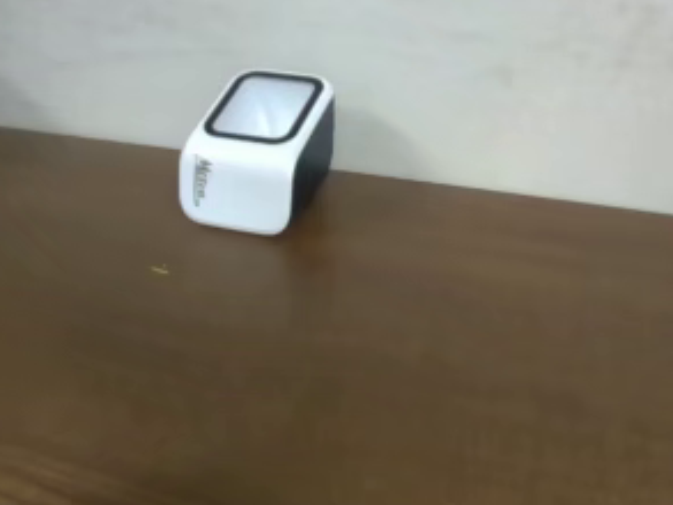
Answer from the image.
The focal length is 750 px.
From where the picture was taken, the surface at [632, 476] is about 34 cm away.
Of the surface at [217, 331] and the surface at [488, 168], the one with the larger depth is the surface at [488, 168].
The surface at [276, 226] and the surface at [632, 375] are 26 cm apart.
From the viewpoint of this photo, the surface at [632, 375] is 41 cm away.
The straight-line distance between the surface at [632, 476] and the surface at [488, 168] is 33 cm.
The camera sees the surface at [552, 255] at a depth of 53 cm.
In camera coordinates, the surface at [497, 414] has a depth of 38 cm.
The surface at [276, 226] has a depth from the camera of 54 cm.
